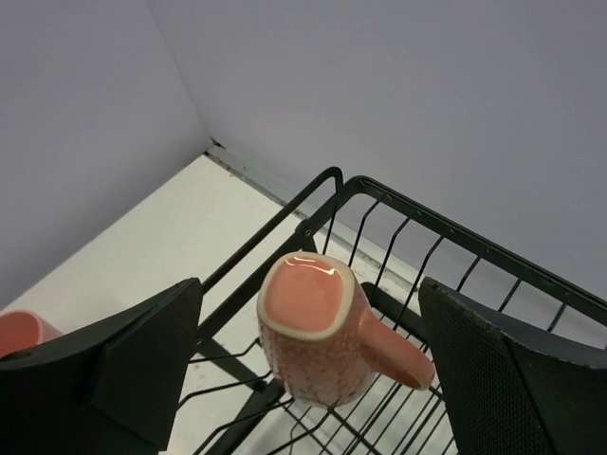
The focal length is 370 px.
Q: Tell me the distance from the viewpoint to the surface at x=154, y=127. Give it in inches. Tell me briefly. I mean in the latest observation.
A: 24.8 in or so.
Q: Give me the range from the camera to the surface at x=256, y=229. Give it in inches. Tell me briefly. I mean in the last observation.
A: Somewhere near 22.0 in.
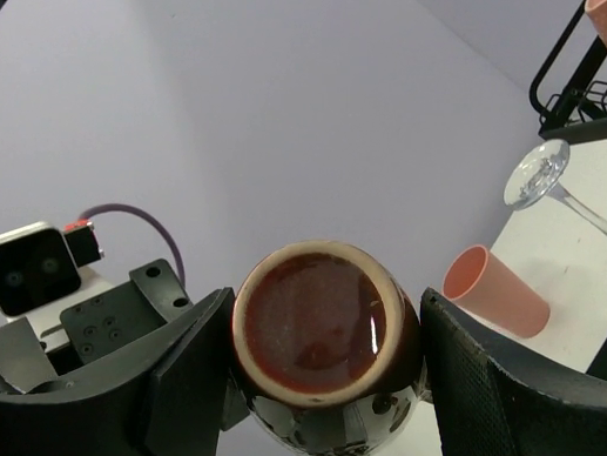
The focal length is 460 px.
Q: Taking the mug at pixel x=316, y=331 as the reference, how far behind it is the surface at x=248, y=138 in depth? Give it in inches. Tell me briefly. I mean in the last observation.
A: 27.5 in farther.
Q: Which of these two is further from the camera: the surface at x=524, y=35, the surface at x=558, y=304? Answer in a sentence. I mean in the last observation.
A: I think the surface at x=524, y=35.
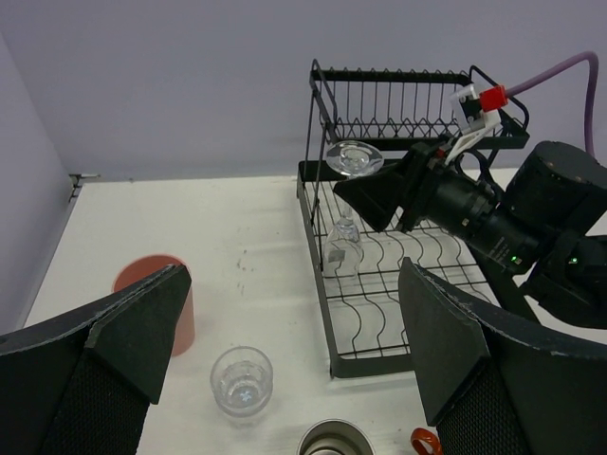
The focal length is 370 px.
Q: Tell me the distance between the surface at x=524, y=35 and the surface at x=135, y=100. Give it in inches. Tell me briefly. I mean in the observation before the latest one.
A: Looks like 26.7 in.
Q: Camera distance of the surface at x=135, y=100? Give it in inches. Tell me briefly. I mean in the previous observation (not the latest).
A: 31.1 in or so.
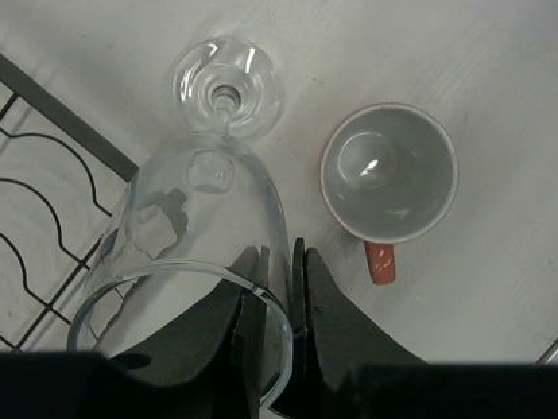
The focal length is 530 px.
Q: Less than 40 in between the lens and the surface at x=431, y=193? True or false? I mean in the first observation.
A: True
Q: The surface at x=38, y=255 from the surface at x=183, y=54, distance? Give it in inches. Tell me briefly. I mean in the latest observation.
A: Roughly 6.2 in.
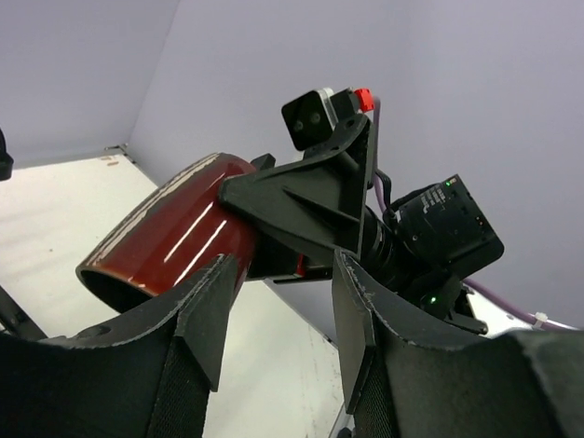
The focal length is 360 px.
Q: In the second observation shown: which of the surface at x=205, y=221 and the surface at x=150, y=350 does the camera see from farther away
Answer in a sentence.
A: The more distant is the surface at x=205, y=221.
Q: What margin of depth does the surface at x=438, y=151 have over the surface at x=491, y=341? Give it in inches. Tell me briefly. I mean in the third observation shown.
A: Estimated 10.6 in.
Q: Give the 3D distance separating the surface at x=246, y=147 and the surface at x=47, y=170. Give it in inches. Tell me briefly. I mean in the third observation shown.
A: Around 14.4 in.
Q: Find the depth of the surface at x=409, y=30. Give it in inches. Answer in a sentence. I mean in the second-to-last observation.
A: It's about 12.7 in away.
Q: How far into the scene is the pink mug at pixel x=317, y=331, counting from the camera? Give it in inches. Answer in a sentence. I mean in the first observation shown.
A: Its depth is about 6.2 in.
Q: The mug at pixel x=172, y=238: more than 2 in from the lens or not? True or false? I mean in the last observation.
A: True
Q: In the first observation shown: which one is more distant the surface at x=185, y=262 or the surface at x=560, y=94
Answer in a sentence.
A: The surface at x=185, y=262 is the farther one.
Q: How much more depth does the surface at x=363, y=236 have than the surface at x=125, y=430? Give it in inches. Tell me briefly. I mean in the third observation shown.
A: 21.5 in more distance.
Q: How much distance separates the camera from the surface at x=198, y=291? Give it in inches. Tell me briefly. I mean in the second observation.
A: 32.0 in from the camera.
